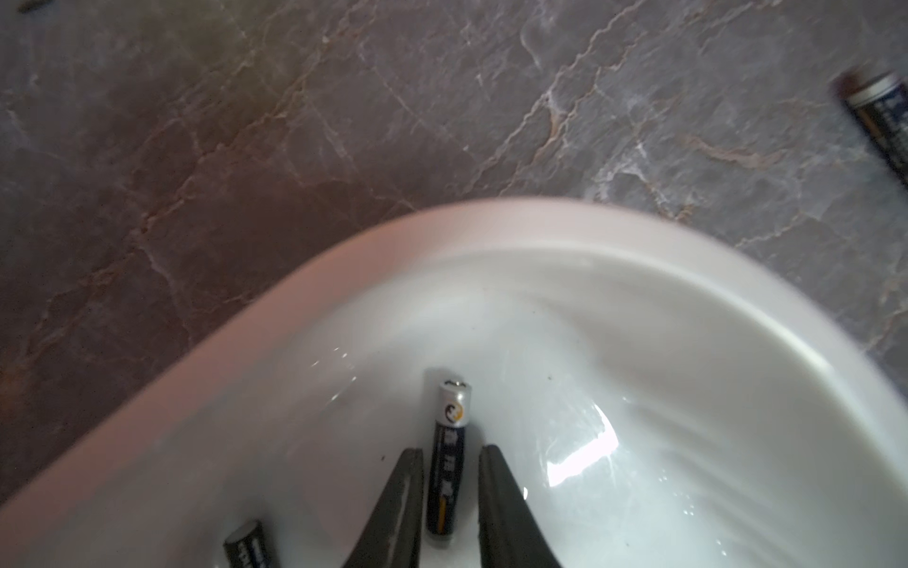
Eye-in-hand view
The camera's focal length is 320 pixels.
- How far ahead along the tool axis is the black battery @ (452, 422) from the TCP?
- Estimated 0.006 meters.
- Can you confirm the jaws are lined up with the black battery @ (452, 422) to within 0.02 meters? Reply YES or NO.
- YES
